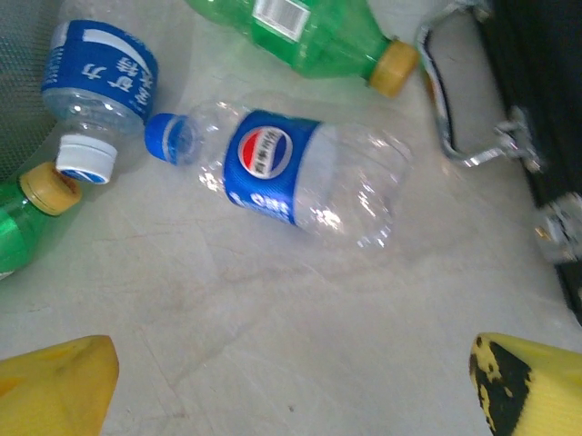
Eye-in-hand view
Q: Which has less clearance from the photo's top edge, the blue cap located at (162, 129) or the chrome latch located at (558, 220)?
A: The blue cap.
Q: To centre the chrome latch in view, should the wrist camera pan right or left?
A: Right.
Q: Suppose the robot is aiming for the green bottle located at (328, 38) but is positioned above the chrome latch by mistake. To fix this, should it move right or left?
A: Left.
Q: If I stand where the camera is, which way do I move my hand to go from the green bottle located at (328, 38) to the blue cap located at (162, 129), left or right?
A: Left.
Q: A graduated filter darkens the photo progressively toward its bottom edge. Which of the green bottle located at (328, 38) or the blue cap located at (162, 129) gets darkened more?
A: The blue cap.
